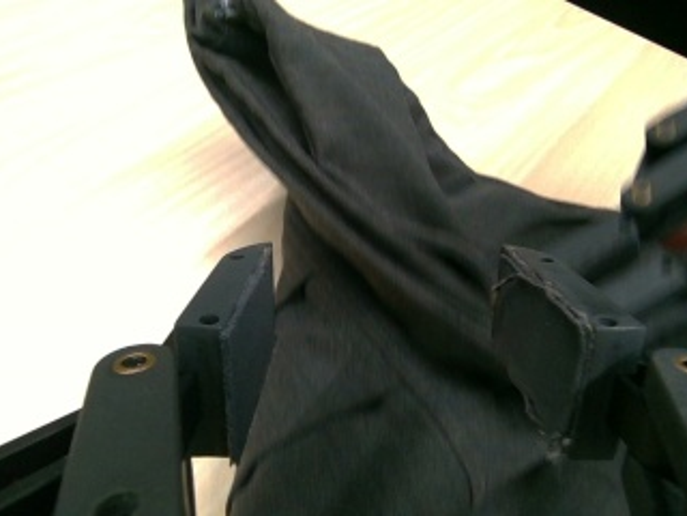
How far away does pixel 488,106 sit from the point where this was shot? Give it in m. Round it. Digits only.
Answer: 0.30
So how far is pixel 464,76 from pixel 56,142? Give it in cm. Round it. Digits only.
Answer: 25
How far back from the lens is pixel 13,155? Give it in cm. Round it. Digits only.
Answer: 22
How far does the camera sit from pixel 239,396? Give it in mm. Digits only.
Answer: 78
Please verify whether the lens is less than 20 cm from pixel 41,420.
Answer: Yes.
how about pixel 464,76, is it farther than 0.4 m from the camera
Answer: No.
